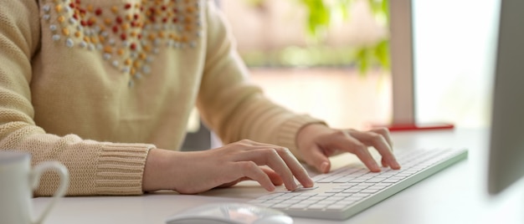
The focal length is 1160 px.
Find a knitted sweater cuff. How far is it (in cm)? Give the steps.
Position in the image: (121, 169)
Endpoints: (101, 194), (141, 144)
Size in the image = sqrt((141 - 101)^2 + (194 - 144)^2) = 64 px
Real size: about 8.1 cm
Distance from the camera = focal length * real size / size in the image = 1160 * 8.1 / 64 = 146.8 cm
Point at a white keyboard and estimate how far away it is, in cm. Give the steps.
Position in the image: (358, 185)
Endpoints: (249, 202), (467, 152)
Size in the image = sqrt((467 - 249)^2 + (202 - 152)^2) = 224 px
Real size: about 27.6 cm
Distance from the camera = focal length * real size / size in the image = 1160 * 27.6 / 224 = 142.9 cm
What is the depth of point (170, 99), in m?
1.92
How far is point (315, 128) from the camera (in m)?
1.79
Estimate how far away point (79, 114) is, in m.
1.73
